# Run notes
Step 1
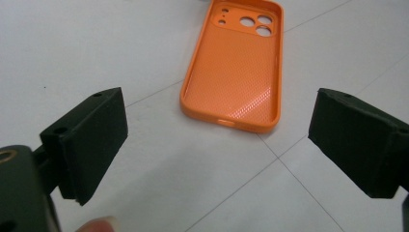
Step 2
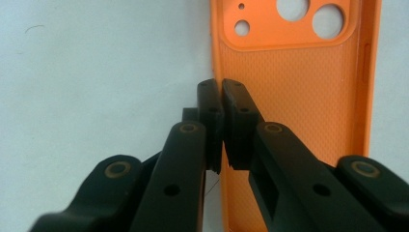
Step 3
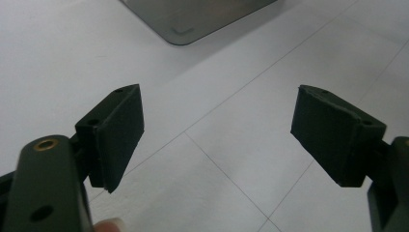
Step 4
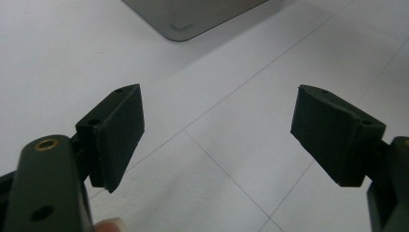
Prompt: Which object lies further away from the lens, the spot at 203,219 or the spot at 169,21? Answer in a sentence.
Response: Between the spot at 203,219 and the spot at 169,21, the one lying at greater depth is the spot at 169,21.

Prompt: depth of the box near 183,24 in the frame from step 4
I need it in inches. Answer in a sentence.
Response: The picture puts the box near 183,24 in the frame from step 4 at a depth of 9.8 inches.

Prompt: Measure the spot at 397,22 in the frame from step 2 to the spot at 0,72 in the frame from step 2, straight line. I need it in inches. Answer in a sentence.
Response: The spot at 0,72 in the frame from step 2 lies at a distance from the spot at 397,22 in the frame from step 2 of about 8.1 inches.

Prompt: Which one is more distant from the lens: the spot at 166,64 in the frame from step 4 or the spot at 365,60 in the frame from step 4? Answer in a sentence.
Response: Between the spot at 365,60 in the frame from step 4 and the spot at 166,64 in the frame from step 4, the one that lies farther from the camera is the spot at 365,60 in the frame from step 4.

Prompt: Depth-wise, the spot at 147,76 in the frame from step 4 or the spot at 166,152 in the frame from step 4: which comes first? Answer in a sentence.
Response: Of the spot at 147,76 in the frame from step 4 and the spot at 166,152 in the frame from step 4, the lower depth value goes to the spot at 166,152 in the frame from step 4.

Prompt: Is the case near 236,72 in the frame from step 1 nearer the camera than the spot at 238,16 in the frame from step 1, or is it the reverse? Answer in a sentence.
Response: Out of the case near 236,72 in the frame from step 1 and the spot at 238,16 in the frame from step 1, closest to the camera is the case near 236,72 in the frame from step 1.

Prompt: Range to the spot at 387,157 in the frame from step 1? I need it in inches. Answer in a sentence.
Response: From where the picture was taken, the spot at 387,157 in the frame from step 1 is about 2.4 inches away.

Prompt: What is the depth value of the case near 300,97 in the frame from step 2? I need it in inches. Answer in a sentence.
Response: The case near 300,97 in the frame from step 2 lies at roughly 4.0 inches from the camera.

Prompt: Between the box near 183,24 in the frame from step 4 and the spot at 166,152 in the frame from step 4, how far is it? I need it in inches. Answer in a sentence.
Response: distance from the spot at 166,152 in the frame from step 4 to the box near 183,24 in the frame from step 4 is roughly 6.3 inches

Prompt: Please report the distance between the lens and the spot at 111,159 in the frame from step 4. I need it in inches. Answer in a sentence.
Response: The depth of the spot at 111,159 in the frame from step 4 is 3.1 inches.

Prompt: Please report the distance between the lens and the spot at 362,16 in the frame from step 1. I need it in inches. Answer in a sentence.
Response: From where the picture was taken, the spot at 362,16 in the frame from step 1 is about 9.8 inches away.

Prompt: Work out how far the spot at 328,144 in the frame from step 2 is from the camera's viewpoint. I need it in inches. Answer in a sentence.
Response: Seen from the camera, the spot at 328,144 in the frame from step 2 lies at a depth of 4.2 inches.

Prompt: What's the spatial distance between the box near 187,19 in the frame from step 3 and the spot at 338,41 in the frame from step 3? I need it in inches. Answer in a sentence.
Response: The vector from the box near 187,19 in the frame from step 3 to the spot at 338,41 in the frame from step 3 has a length of 7.9 inches.

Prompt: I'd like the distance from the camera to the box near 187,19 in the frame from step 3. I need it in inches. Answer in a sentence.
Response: The distance from the camera to the box near 187,19 in the frame from step 3 is 10.4 inches.

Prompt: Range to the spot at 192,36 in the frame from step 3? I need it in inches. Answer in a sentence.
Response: The depth at the spot at 192,36 in the frame from step 3 is 9.7 inches.

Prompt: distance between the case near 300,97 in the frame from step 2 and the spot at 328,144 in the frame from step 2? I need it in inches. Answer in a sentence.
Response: The vector from the case near 300,97 in the frame from step 2 to the spot at 328,144 in the frame from step 2 has a length of 1.2 inches.

